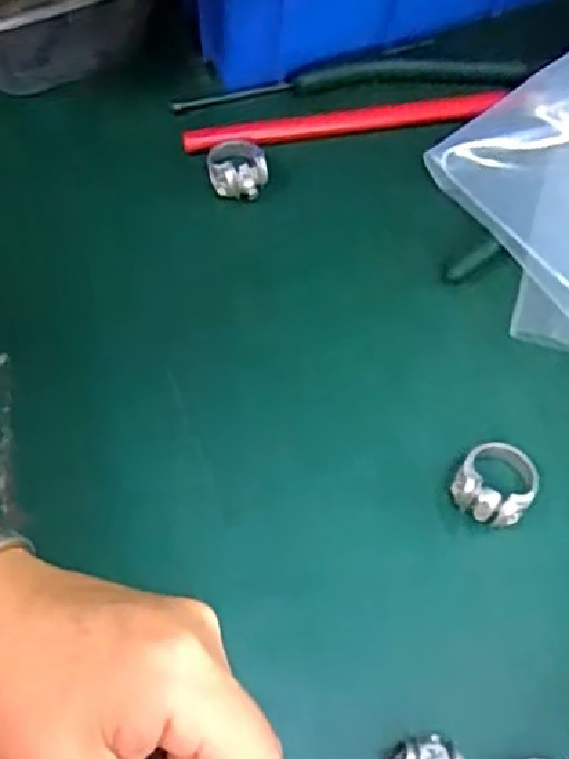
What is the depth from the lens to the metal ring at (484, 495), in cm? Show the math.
Edge pixels: (448, 487), (539, 487)
Actual span across the line of sight ≈ 3.3 cm
Apparent span = 539 - 448 = 91 px
Focal length ≈ 890 px
Distance from the camera = focal length · actual span / apparent span = 890 · 3.3 / 91 = 32.3 cm
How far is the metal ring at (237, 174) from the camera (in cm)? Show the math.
Edge pixels: (207, 170), (268, 170)
Actual span across the line of sight ≈ 2.7 cm
Apparent span = 268 - 207 = 61 px
Distance from the camera = focal length · actual span / apparent span = 890 · 2.7 / 61 = 39.4 cm
